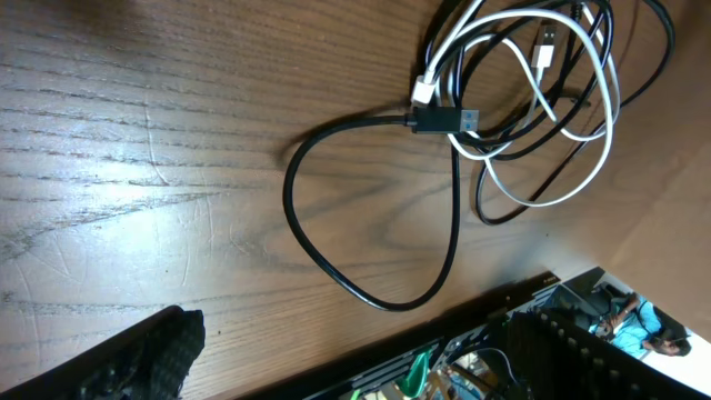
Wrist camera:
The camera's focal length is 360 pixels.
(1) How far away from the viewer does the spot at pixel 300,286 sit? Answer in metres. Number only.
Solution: 0.25
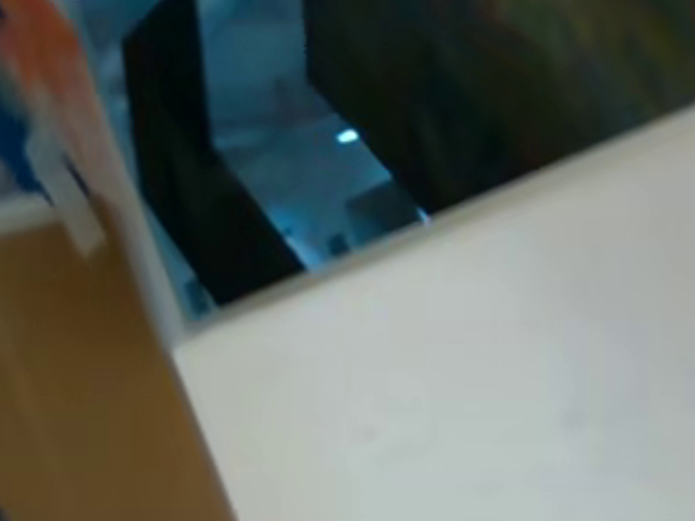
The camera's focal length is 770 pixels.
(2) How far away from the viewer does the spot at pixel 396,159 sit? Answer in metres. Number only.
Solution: 1.03
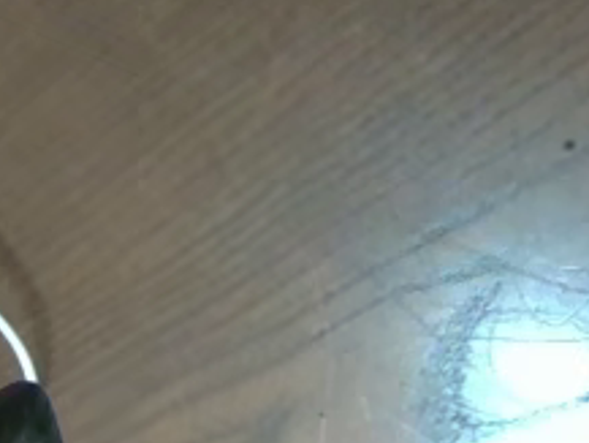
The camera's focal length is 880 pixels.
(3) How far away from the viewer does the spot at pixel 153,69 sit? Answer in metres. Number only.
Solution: 0.28
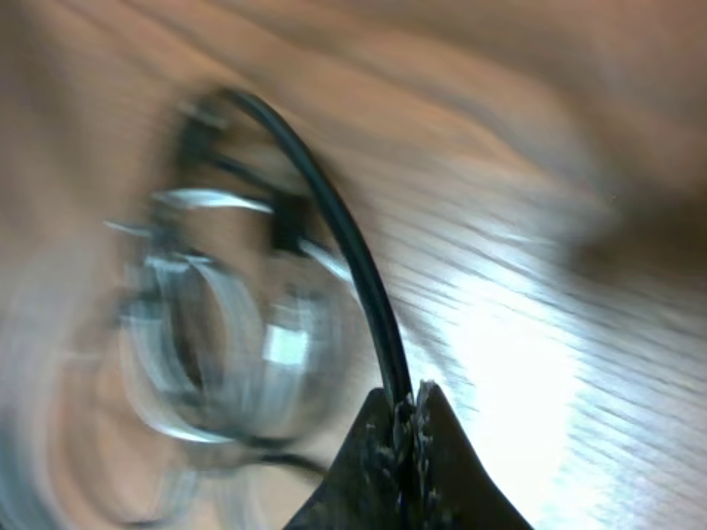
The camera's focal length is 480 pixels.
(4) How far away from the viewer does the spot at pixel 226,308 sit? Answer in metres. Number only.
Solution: 0.20
